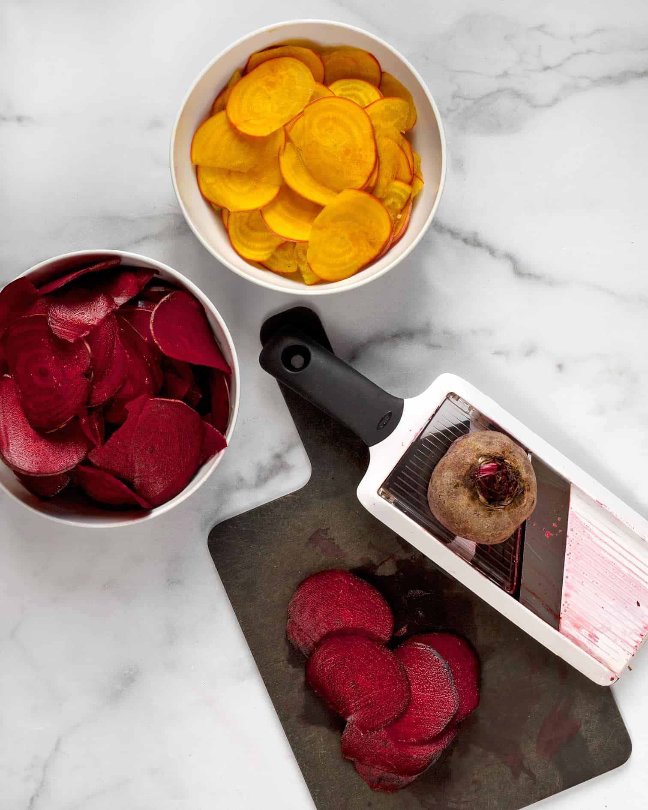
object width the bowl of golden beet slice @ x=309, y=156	17 cm
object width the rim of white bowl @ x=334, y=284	17 cm
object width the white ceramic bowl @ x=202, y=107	17 cm
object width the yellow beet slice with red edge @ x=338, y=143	6 cm
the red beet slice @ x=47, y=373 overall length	7 cm
